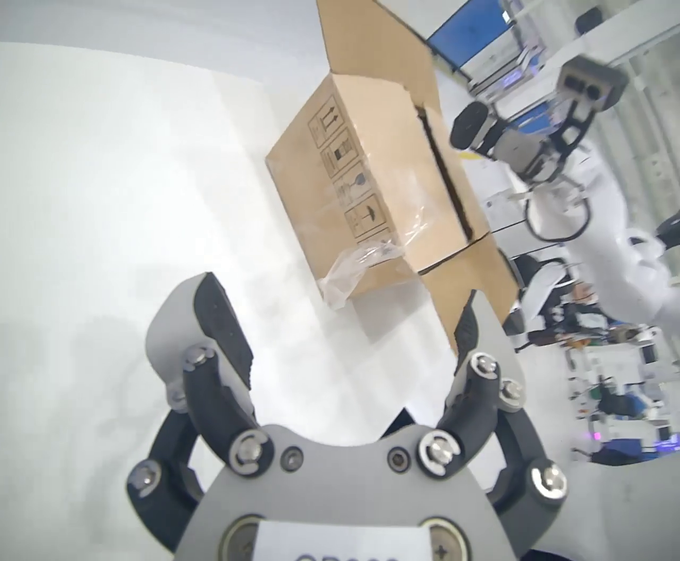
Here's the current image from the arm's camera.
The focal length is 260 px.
proximity winner pixel (568, 317) vs pixel (94, 56) ... pixel (94, 56)
pixel (424, 254) distance from viewpoint ... 27.2cm
proximity winner pixel (603, 431) vs pixel (249, 74) ... pixel (249, 74)
distance from camera to pixel (569, 197) ... 35.2cm
depth reading for pixel (554, 371) ... 339.9cm
